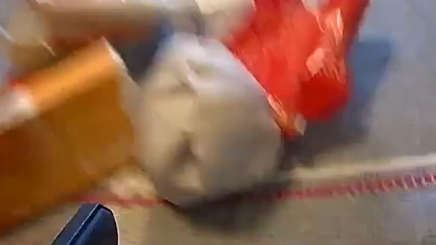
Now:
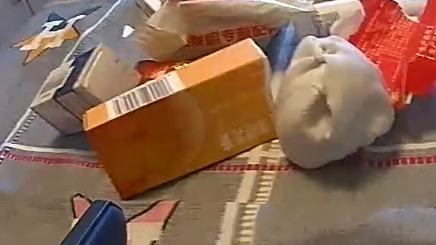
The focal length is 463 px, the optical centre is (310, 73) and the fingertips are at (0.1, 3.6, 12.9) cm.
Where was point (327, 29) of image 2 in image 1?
[209, 27]
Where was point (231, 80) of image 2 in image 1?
[86, 100]
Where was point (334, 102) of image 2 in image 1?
[201, 135]
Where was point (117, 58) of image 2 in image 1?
out of view
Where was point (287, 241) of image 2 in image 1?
out of view
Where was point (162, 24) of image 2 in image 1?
[24, 29]
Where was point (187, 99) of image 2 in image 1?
[41, 125]
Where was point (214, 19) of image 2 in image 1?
[81, 21]
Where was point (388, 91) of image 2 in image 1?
[273, 107]
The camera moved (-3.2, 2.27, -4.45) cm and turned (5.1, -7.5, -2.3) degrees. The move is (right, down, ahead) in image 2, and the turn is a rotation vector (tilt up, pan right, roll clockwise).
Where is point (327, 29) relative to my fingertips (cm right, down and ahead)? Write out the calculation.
In image 1: (209, 27)
Lens distortion: small
Without the rotation = (209, 27) rotated by (-5.1, 7.5, 2.3) degrees = (272, 66)
Shift in x = 272 − 327 = -55 px
Pixels from centre = 272 − 310 = -38 px
Depth = (focal length × move right − pixels from centre × move ahead) / shift = (463 × (-3.2) − (-38) × (-4.45)) / (-55) = (-1481.6 − 169.1) / (-55) = -1650.7 / (-55) = 30.0 cm
Right of the camera = (x − centre x) × depth / focal length = (327 − 310) × 30.0 / 463 = 1.1 cm
Down from the camera = (y − centre y) × depth / focal length = (29 − 73) × 30.0 / 463 = -2.9 cm
Offset = (right, down, depth) − fingertips = (1.1, -2.9, 30.0) − (0.1, 3.6, 12.9) = (1.0, -6.5, 17.1) cm
Is that point where the fingertips would close? no
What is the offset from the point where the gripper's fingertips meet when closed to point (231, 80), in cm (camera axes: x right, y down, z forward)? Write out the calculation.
In image 1: (86, 100)
Lens distortion: too large to triangulate
Estimated depth ≈ 24.2 cm
Right of the camera = (x − centre x) × depth / focal length = (231 − 310) × 24.2 / 463 = -4.1 cm
Down from the camera = (y − centre y) × depth / focal length = (80 − 73) × 24.2 / 463 = 0.4 cm
Offset = (right, down, depth) − fingertips = (-4.1, 0.4, 24.2) − (0.1, 3.6, 12.9) = (-4.2, -3.2, 11.3) cm
Is that point where the fingertips would close? no
